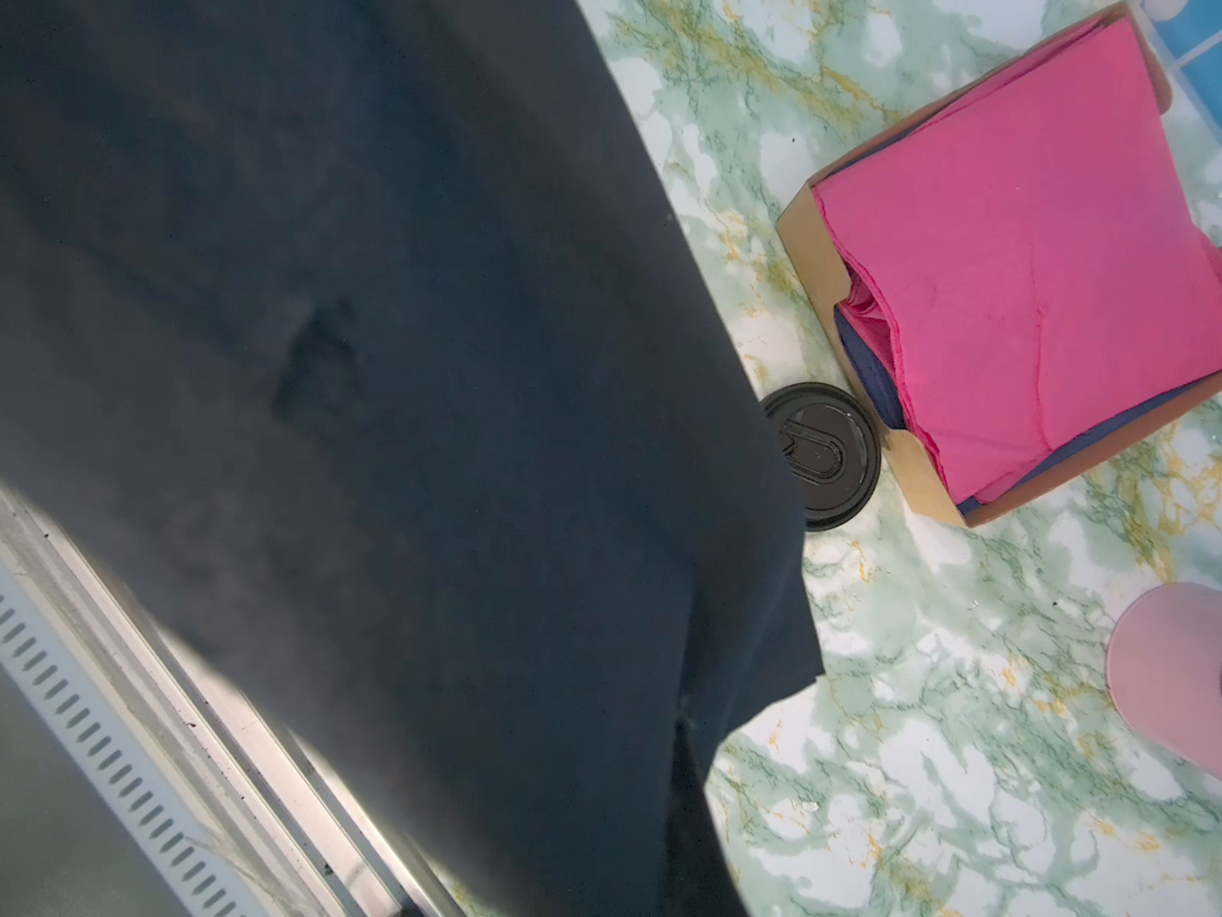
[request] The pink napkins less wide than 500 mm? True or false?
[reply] True.
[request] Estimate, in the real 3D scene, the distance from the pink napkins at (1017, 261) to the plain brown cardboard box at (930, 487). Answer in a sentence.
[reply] Going straight from the pink napkins to the plain brown cardboard box covers 130 mm.
